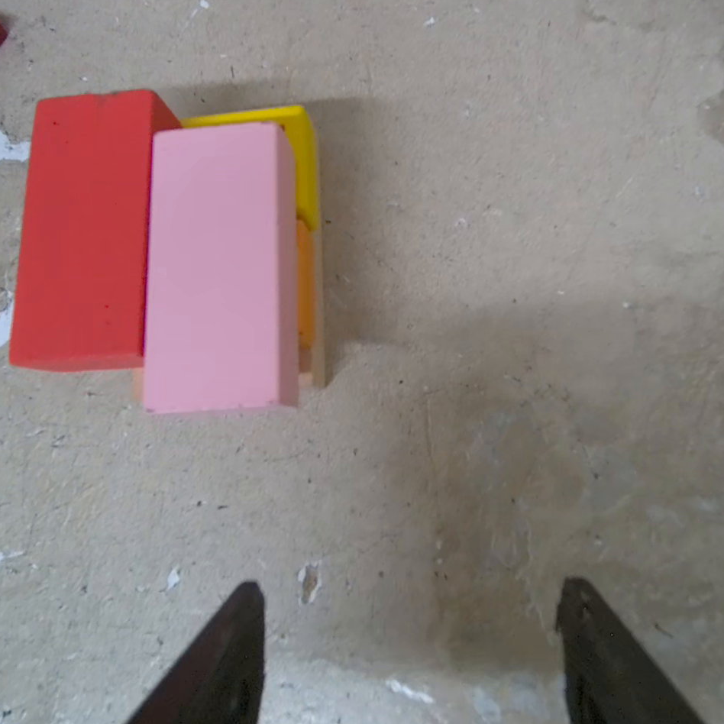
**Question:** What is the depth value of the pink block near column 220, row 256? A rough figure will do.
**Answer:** Approx. 11 cm

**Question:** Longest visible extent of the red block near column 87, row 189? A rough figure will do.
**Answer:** Approx. 6 cm

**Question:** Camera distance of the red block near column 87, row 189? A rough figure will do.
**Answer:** Approx. 12 cm

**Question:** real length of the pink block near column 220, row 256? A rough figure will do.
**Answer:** Approx. 6 cm

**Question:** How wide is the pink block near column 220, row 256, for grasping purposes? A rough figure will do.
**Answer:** Approx. 3 cm

